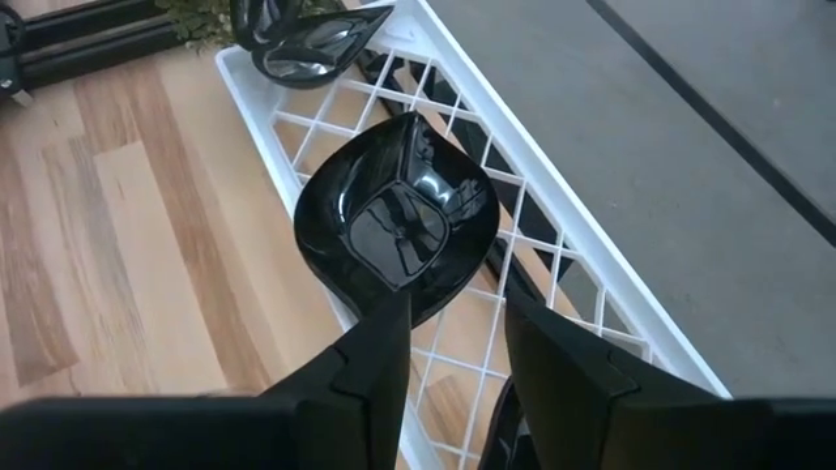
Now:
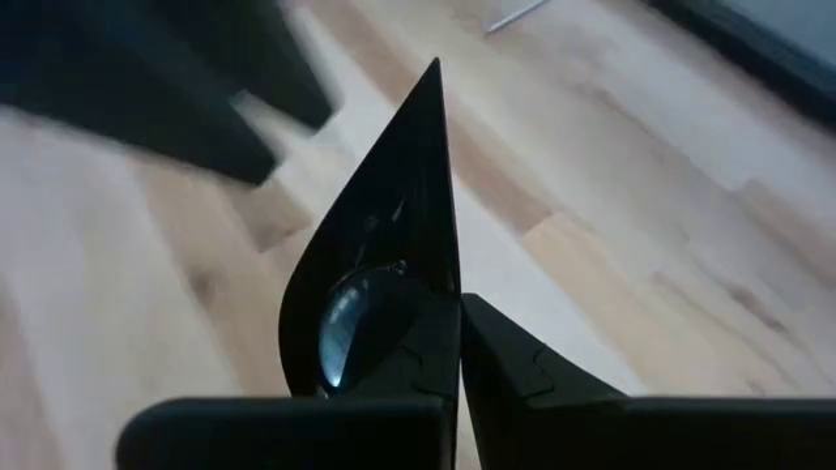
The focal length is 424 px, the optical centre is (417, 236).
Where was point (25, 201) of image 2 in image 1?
out of view
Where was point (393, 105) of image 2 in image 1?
[182, 256]
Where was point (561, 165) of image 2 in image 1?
[297, 338]
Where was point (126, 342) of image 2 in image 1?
out of view
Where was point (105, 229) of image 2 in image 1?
out of view
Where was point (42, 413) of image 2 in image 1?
out of view
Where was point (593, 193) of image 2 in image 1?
hidden
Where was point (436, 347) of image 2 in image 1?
on the gripper
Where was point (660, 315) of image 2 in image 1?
out of view
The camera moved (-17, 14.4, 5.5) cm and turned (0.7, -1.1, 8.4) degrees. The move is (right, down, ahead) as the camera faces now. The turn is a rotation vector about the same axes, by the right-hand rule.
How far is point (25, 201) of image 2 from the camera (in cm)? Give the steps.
Same point in image 1: out of view, so can't triangulate
Estimated depth ≈ 27.1 cm
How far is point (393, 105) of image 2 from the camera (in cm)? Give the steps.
Same point in image 1: (182, 256)
Lens distortion: small
With the camera's turn undone = (182, 256) rotated by (-0.7, 1.1, -8.4) degrees = (198, 294)
Shift in x = 198 − 393 = -195 px
Pixels from centre = 198 − 417 = -219 px
Depth = (focal length × move right − pixels from centre × move ahead) ÷ shift = (424 × (-17) − (-219) × 5.5) ÷ (-195) = (-7208 − (-1204.5)) ÷ (-195) = -6003.5 ÷ (-195) = 30.8 cm
